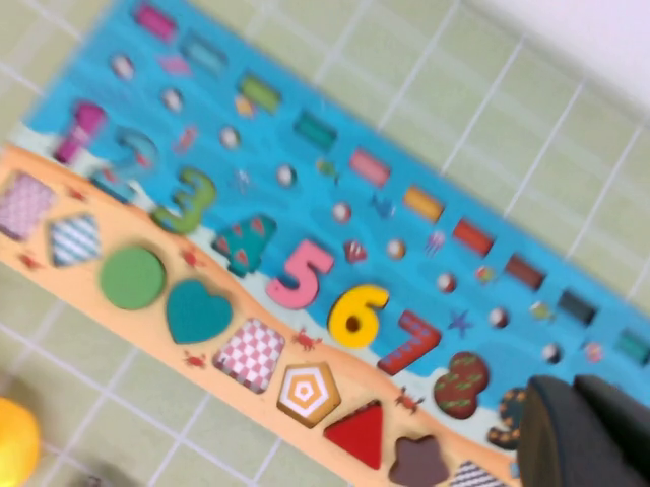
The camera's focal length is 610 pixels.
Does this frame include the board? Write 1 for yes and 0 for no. 1
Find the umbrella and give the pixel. I'd need a view that shows the umbrella, and this one doesn't.
